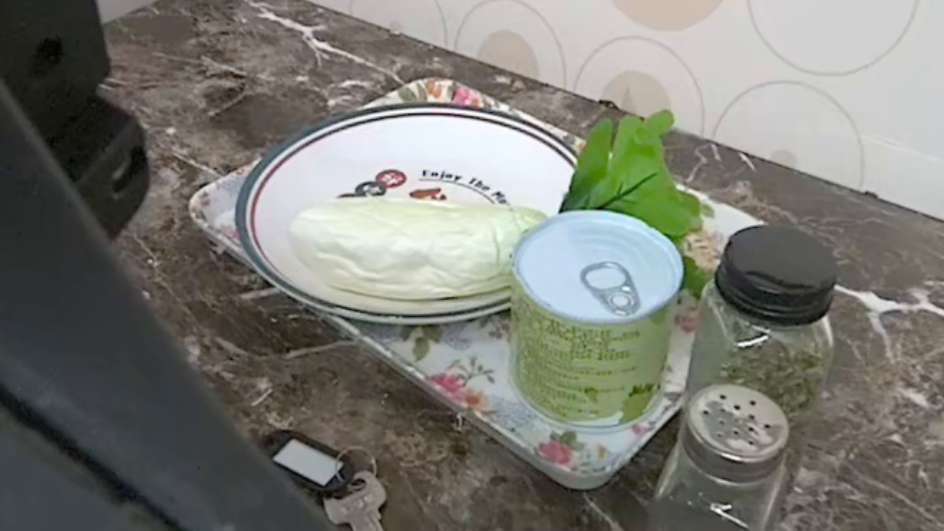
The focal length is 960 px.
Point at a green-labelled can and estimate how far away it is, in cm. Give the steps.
Location: (594, 266)
Edges: (597, 211), (597, 424)
Apparent size = 424 − 211 = 213 px
Physical size ≈ 9.1 cm
Depth = focal length × physical size ÷ apparent size = 960 × 9.1 ÷ 213 = 41.0 cm
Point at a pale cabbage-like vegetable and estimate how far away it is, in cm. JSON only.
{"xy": [403, 248], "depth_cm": 46.6}
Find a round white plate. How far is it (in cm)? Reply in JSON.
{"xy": [441, 152], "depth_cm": 59.2}
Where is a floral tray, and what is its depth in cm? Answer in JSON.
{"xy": [461, 356], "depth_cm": 46.9}
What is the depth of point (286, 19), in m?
0.78
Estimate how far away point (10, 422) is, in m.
0.08
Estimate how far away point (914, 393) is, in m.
0.46
